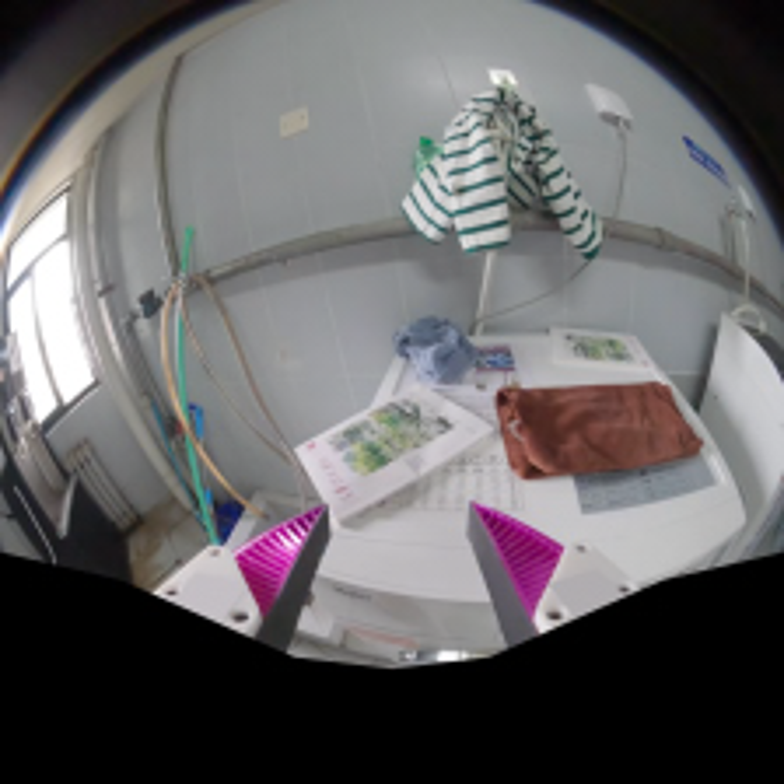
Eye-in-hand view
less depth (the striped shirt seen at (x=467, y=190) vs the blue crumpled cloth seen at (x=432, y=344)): The striped shirt.
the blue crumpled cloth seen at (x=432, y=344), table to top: 0.04 metres.
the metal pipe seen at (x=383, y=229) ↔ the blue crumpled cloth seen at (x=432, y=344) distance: 0.26 metres.
